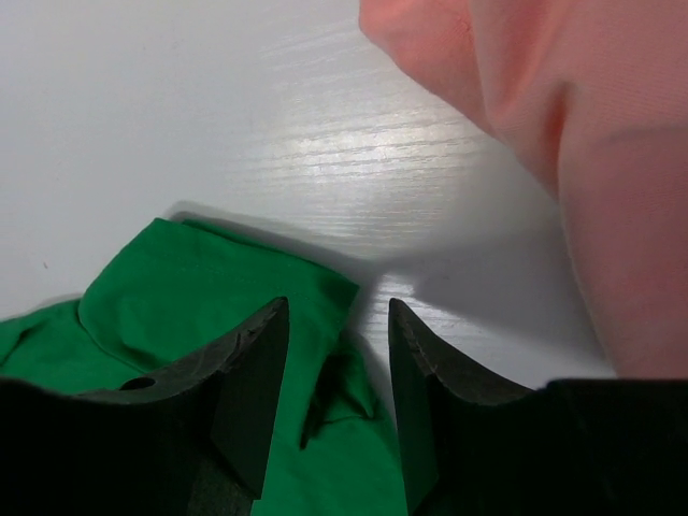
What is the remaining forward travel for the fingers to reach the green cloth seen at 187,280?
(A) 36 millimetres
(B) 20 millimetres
(A)
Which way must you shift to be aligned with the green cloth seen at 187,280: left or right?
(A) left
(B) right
(A)
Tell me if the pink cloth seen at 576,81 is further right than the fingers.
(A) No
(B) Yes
(B)
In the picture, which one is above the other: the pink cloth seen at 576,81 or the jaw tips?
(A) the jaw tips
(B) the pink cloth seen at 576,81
(B)
